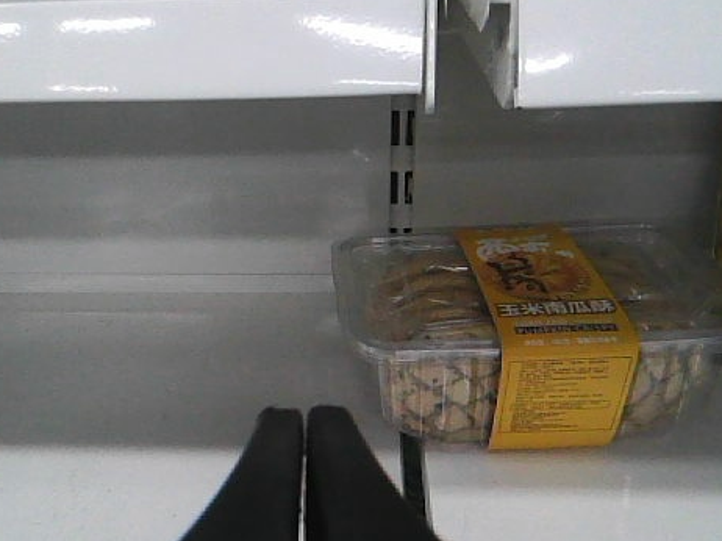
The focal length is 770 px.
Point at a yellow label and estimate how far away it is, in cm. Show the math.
Pixel: (569, 338)
Opposite edges: (500, 342), (628, 322)
Apparent size = sqrt((628 - 500)^2 + (342 - 322)^2) = 130 px
Real size: about 7.1 cm
Distance from the camera = focal length * real size / apparent size = 770 * 7.1 / 130 = 42.1 cm
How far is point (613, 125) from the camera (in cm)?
55.9
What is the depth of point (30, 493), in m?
0.46
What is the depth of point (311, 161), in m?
0.60
